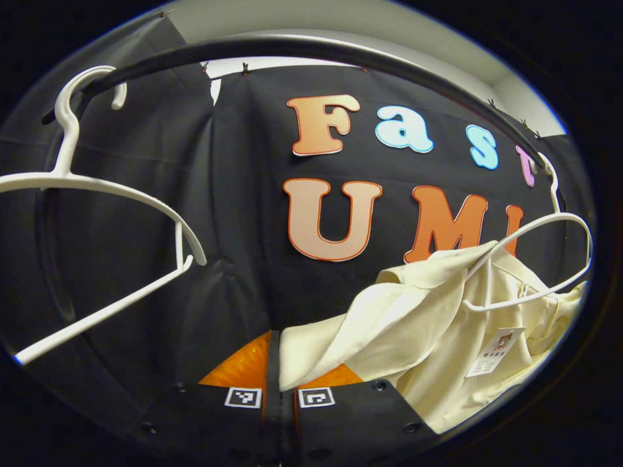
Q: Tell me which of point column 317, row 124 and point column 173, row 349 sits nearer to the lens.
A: Of point column 317, row 124 and point column 173, row 349, the shallower in depth is point column 173, row 349.
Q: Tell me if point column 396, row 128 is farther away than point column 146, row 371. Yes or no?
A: yes
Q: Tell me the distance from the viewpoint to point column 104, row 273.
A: The distance between the lens and point column 104, row 273 is 264 millimeters.
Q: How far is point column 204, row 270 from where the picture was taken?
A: Measured from the camera, point column 204, row 270 is 591 millimeters away.
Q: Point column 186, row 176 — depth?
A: The camera sees point column 186, row 176 at a depth of 536 millimeters.
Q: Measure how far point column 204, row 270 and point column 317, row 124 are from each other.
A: A straight line from point column 204, row 270 to point column 317, row 124 would be 720 millimeters long.
